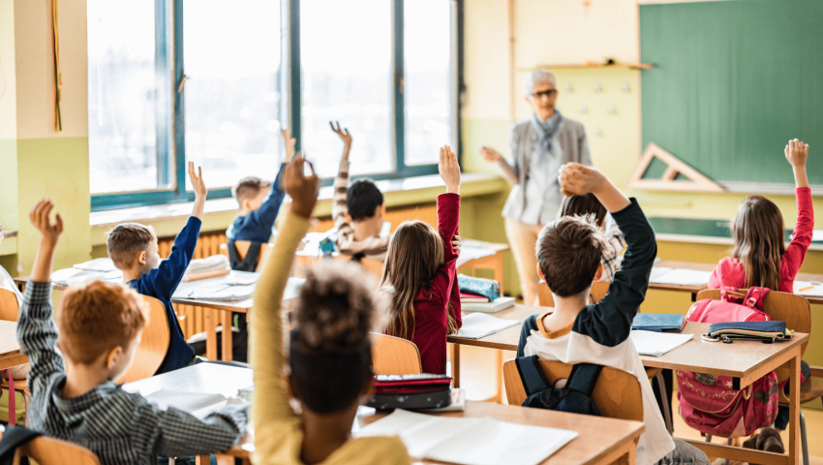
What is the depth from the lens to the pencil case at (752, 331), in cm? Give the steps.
Edge pixels: (702, 334), (790, 334)
Physical span across the line of sight ~ 26.8 cm
Apparent span = 790 - 702 = 88 px
Focal length ~ 850 px
Distance = focal length * physical span / apparent span = 850 * 26.8 / 88 = 258.9 cm
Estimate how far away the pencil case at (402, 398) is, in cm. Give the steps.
Edge pixels: (365, 403), (451, 397)
Physical span across the line of sight ~ 18.5 cm
Apparent span = sqrt((451 - 365)**2 + (403 - 397)**2) = 86 px
Distance = focal length * physical span / apparent span = 850 * 18.5 / 86 = 182.8 cm
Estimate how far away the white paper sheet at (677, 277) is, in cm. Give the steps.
Edge pixels: (650, 278), (709, 280)
Physical span across the line of sight ~ 25.4 cm
Apparent span = sqrt((709 - 650)**2 + (280 - 278)**2) = 59 px
Distance = focal length * physical span / apparent span = 850 * 25.4 / 59 = 365.9 cm
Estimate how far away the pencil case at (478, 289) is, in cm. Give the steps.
Edge pixels: (458, 284), (499, 291)
Physical span across the line of sight ~ 16.3 cm
Apparent span = sqrt((499 - 458)**2 + (291 - 284)**2) = 42 px
Distance = focal length * physical span / apparent span = 850 * 16.3 / 42 = 329.9 cm
